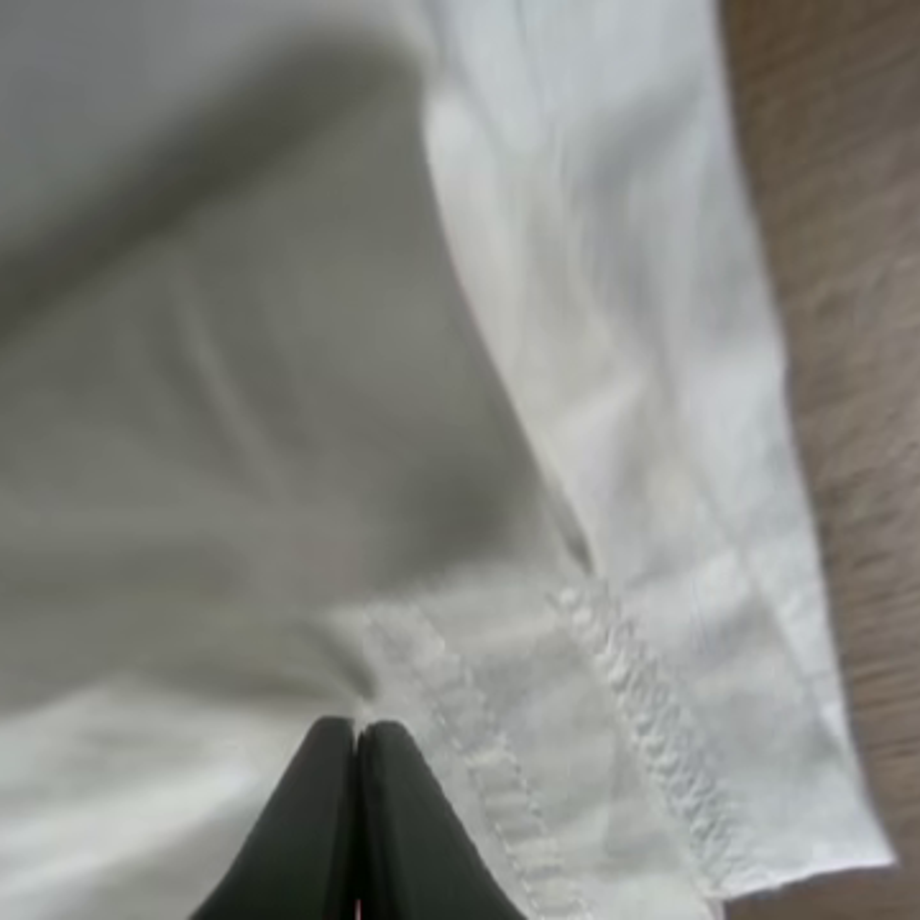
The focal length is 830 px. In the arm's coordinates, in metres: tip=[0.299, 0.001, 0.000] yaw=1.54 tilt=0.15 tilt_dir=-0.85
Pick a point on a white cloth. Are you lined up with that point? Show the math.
White cloth: at (167, 356)
Spot straight below the gripper: (365, 681)
Error right in the picture ≈ -0.021 m
Error up in the picture ≈ 0.043 m
Picture right, in the arm's axes = (cos(yaw), sin(yaw)) = (cos(1.54), sin(1.54)) = (0.031, 1.000)
Picture up, in the arm's axes = (-sin(yaw), cos(yaw)) = (-1.000, 0.031)
Move = error right × picture right + error up × picture up = -0.021 × (0.031, 1.000) + 0.043 × (-1.000, 0.031) = (-0.044, -0.020) m
Goal = tip + move = (0.299, 0.001) + (-0.044, -0.020) = (0.255, -0.019) m
Length of the move = √((-0.044)² + (-0.020)²) = 0.048 m
Lined up (within 0.02 m)? 0.048 ≥ 0.02, so no
